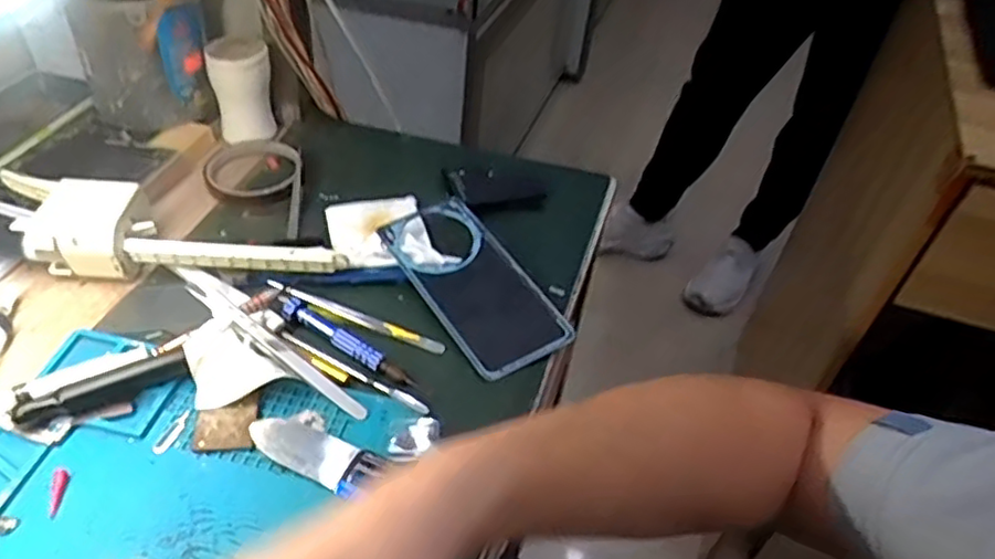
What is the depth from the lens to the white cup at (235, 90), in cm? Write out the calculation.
Edge pixels: (231, 36), (246, 142)
Physical size across the line of sight ≈ 9.8 cm
Size in pixels = √((246 - 231)² + (142 - 36)²) = 107 px
Focal length ≈ 700 px
Distance = focal length × physical size / size in pixels = 700 × 9.8 / 107 = 64.1 cm
